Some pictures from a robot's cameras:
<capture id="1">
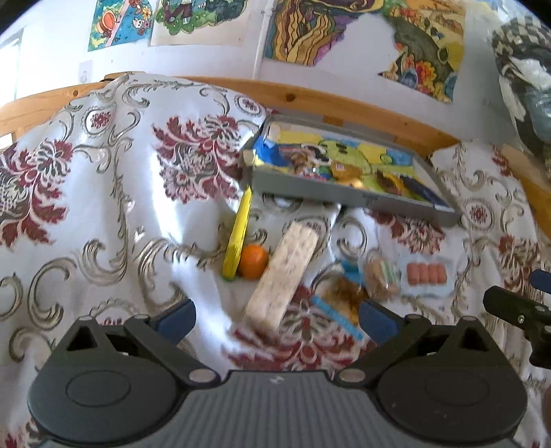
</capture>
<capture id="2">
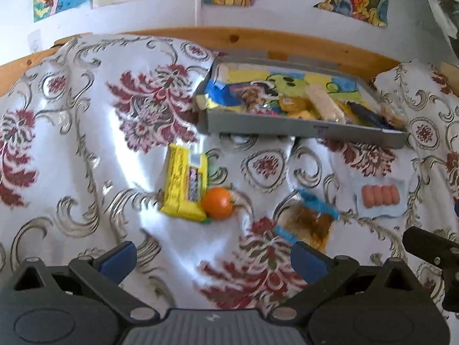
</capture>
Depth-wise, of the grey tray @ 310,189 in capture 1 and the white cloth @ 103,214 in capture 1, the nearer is the white cloth.
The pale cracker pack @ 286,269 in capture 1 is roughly 3 cm across.
